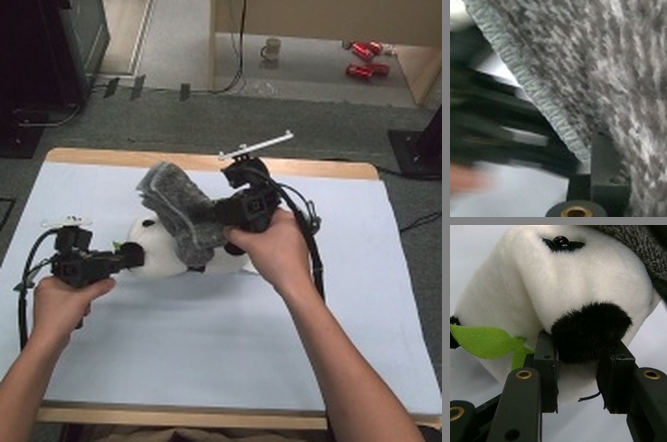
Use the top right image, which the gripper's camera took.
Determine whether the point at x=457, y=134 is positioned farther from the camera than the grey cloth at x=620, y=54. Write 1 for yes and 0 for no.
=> 1
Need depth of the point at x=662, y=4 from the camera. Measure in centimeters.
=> 9.3
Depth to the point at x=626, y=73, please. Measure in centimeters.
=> 9.0
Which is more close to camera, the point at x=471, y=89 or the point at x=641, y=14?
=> point at x=641, y=14
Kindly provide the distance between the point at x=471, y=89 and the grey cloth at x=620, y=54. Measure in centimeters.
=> 18.4
